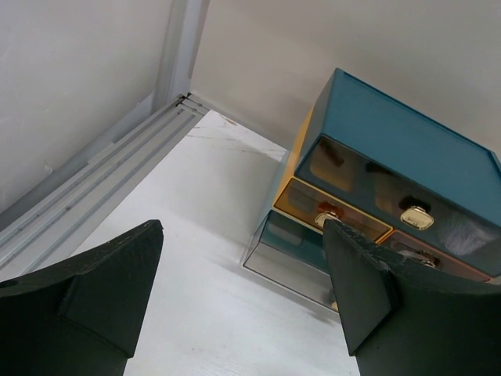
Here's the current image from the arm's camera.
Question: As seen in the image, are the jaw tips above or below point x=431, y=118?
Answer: Below.

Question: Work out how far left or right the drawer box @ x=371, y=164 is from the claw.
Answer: 6.0 inches to the right.

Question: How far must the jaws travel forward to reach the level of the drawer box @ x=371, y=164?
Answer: 7.1 inches.

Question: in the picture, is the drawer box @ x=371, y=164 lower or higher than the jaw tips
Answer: Higher.

